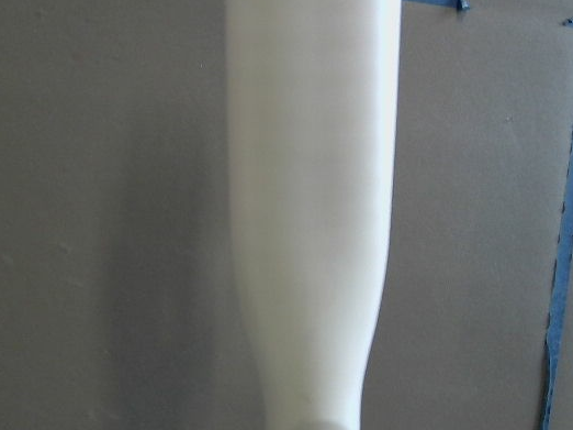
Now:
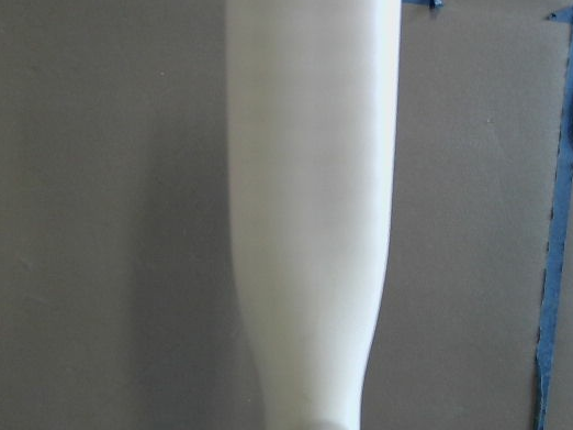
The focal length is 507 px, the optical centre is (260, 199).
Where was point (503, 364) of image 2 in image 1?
[515, 348]
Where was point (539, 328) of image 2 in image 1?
[549, 314]
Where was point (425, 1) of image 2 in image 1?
[452, 4]
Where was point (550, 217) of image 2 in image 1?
[562, 210]
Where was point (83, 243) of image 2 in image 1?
[122, 229]
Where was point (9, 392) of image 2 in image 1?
[46, 373]
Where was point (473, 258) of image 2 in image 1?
[491, 248]
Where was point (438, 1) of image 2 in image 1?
[465, 4]
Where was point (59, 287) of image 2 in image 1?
[98, 271]
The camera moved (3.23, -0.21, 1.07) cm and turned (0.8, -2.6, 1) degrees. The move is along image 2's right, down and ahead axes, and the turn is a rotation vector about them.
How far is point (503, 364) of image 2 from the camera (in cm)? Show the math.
Same point in image 1: (515, 348)
Lens distortion: small
Without the rotation = (515, 348) rotated by (-0.8, 2.6, -1) degrees = (548, 355)
Parallax in x = 548 - 503 = 45 px
Pixels from centre = 548 - 260 = 288 px
Depth = (focal length * move right - pixels from centre * move ahead) / parallax = (507 * 3.23 - 288 * 1.07) / 45 = (1637.61 - 308.16) / 45 = 1329.45 / 45 = 29.5 cm
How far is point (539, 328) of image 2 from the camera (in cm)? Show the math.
Same point in image 1: (549, 314)
Lens distortion: small
Without the rotation = (549, 314) rotated by (-0.8, 2.6, -1) degrees = (583, 319)
Parallax in x = 583 - 539 = 44 px
Pixels from centre = 583 - 260 = 323 px
Depth = (focal length * move right - pixels from centre * move ahead) / parallax = (507 * 3.23 - 323 * 1.07) / 44 = (1637.61 - 345.61) / 44 = 1292 / 44 = 29.4 cm
